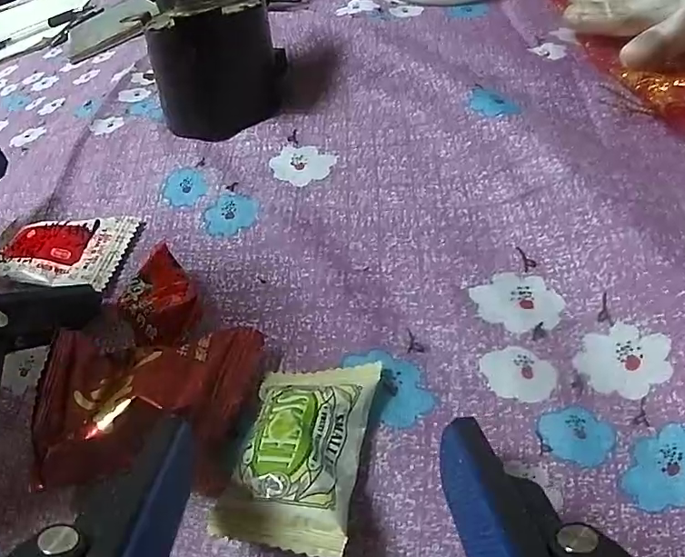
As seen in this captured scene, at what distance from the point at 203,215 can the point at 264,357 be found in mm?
73

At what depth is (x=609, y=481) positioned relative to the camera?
4.78 inches

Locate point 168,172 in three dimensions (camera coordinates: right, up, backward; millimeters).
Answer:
(-76, 47, -233)

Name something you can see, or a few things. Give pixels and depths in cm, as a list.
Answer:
- green packet (303, 453): 12.2 cm

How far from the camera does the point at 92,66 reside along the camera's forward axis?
14.08 inches

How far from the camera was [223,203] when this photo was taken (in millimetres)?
212

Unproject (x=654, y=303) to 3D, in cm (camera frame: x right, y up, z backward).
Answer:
(9.0, -0.7, -14.2)

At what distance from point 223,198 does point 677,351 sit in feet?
0.551

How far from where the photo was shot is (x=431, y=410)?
145mm

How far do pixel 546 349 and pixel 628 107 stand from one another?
121 mm

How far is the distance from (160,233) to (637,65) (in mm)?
217

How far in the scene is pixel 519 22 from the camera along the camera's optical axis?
281mm

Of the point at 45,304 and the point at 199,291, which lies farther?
the point at 199,291

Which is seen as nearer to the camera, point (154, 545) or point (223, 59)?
point (154, 545)

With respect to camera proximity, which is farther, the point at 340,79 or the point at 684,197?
the point at 340,79

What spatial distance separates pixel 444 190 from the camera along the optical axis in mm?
197

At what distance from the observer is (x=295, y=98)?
0.827 feet

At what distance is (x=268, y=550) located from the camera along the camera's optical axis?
0.126 meters
